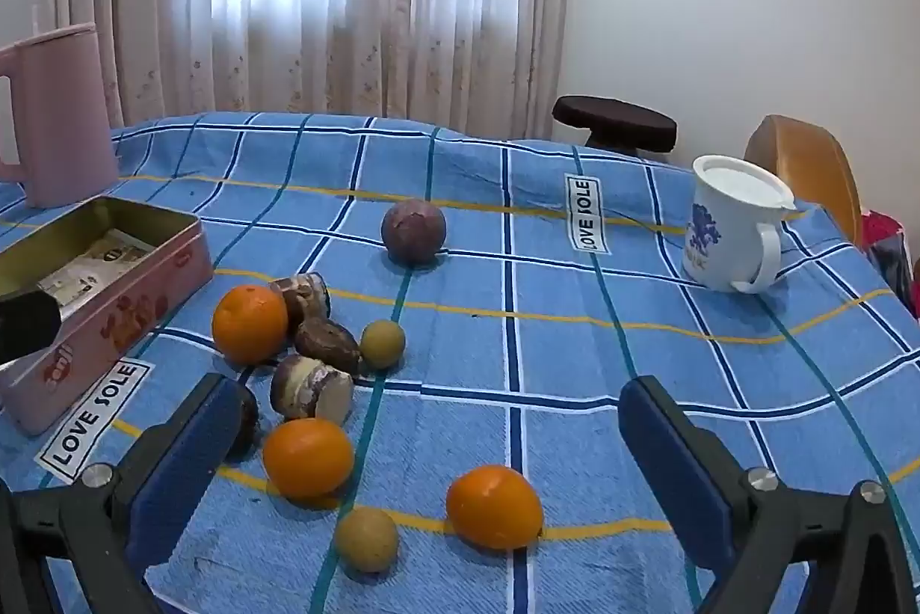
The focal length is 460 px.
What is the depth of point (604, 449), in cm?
20.3
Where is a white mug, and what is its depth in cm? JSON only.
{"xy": [740, 201], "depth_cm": 29.9}
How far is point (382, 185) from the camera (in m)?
0.460
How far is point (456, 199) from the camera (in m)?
0.448
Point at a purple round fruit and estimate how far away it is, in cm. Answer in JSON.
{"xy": [412, 228], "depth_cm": 34.3}
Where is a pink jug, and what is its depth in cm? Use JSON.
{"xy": [58, 103], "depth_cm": 38.7}
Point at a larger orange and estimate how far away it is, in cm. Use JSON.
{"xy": [495, 508], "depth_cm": 15.4}
